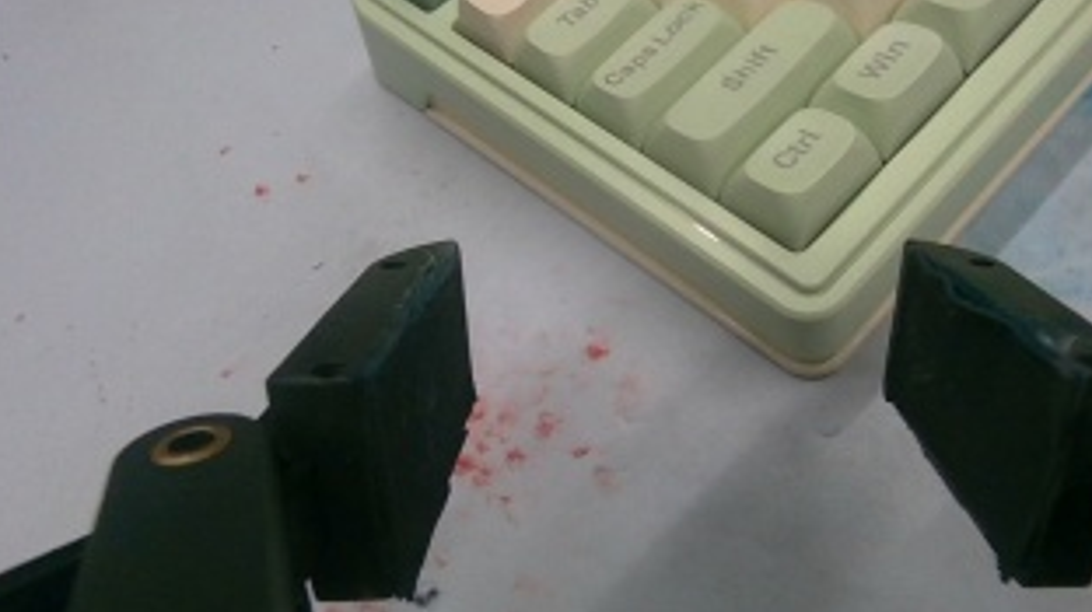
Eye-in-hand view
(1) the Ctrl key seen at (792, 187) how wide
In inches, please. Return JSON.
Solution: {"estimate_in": 1}
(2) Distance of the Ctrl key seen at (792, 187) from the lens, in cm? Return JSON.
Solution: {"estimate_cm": 12}
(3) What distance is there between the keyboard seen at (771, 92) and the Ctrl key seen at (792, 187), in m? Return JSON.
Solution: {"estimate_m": 0.02}
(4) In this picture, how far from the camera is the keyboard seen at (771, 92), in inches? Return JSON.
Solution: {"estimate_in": 5}
